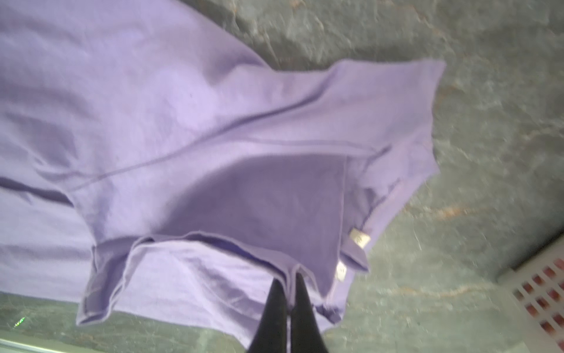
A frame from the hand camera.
Find the depth of the purple shirt near x=213, y=122. Measure in metres. Format: JSON
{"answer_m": 0.122}

Determine whether the spot at pixel x=425, y=243 is positioned at a distance of less than 0.077 meters from the camera. Format: JSON
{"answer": false}

From the camera's point of view, is the spot at pixel x=501, y=176 more than 0.3 meters away? Format: JSON
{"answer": false}

The spot at pixel x=71, y=246 — depth in metres? Format: JSON
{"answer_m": 0.171}

Is the spot at pixel x=429, y=180 nearer the camera than the spot at pixel x=114, y=83, or is it the reverse? Format: JSON
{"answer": "spot at pixel x=114, y=83"}

What's the camera depth reading for the spot at pixel x=165, y=111 in metres? Format: JSON
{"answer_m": 0.120}

